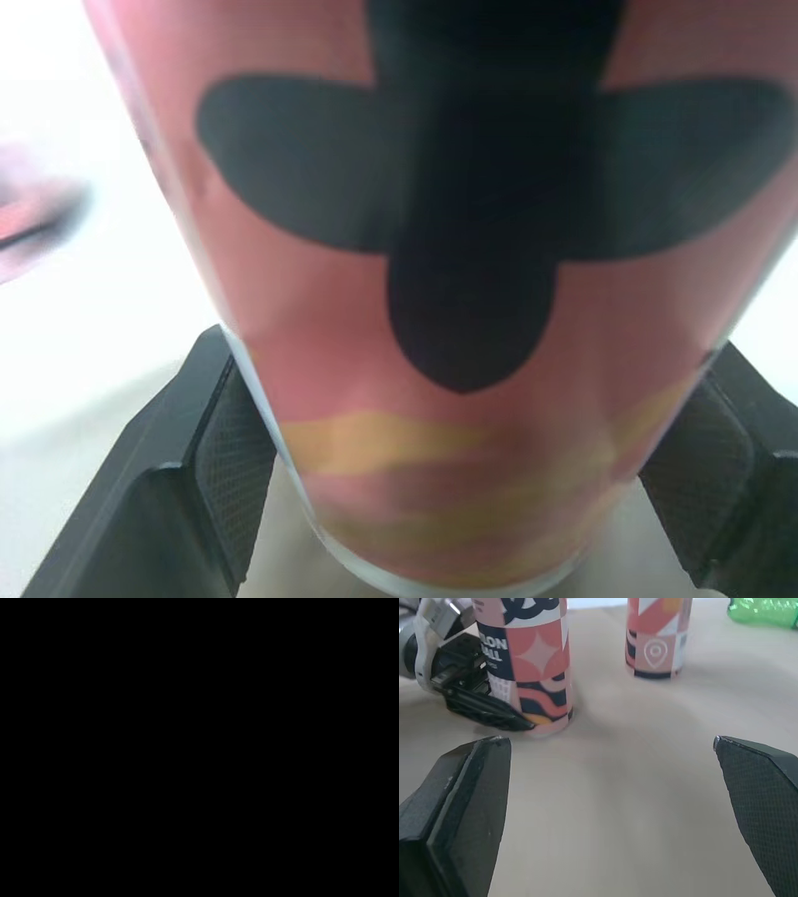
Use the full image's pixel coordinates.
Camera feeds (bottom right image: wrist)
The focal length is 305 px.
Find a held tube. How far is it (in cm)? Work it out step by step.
Location: (526, 629)
Edges: (479, 632), (568, 628)
Apparent span = √((568 − 479)² + (632 − 628)²) = 89 px
Real span ≈ 6.4 cm
Depth = focal length × real span ÷ apparent span = 305 × 6.4 ÷ 89 = 21.9 cm
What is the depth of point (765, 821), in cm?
7.5
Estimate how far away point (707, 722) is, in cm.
26.9
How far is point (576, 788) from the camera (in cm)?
21.1
